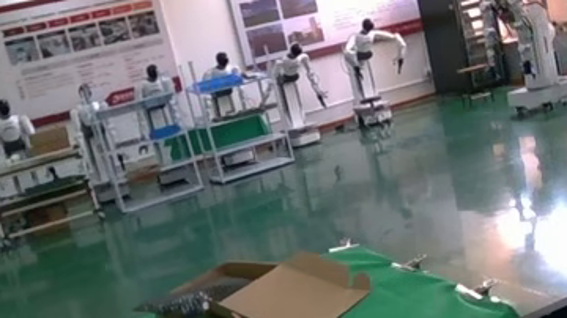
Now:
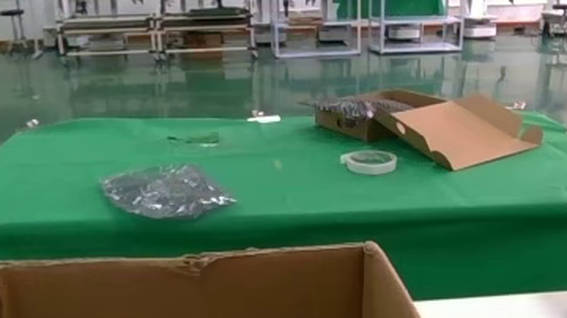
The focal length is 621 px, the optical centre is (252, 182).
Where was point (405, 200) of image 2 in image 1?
out of view
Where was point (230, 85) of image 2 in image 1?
[85, 253]
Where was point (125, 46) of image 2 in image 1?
out of view
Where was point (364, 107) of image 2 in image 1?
[199, 299]
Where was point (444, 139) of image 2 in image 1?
[281, 315]
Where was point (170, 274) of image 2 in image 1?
out of view
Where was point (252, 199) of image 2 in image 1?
out of view
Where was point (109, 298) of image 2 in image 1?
out of view
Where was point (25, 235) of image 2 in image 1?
out of view
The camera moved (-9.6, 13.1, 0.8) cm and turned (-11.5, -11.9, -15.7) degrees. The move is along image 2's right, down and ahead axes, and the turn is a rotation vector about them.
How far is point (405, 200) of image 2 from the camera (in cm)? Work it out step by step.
Same point in image 1: out of view, so can't triangulate
Estimated depth ≈ 92.3 cm
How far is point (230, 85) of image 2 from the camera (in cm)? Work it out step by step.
Same point in image 1: (85, 253)
Lens distortion: small
Corrected for the turn = (85, 253) rotated by (11.5, 11.9, 15.7) degrees = (221, 100)
Shift in y = 100 - 85 = 15 px
Pixels from centre = 100 - 182 = -82 px
Depth = (focal length · move down - pixels from centre · move ahead) / shift = (621 · 13.1 - (-82) · 0.8) / 15 = (8135.1 - (-65.6)) / 15 = 8200.7 / 15 = 546.7 cm
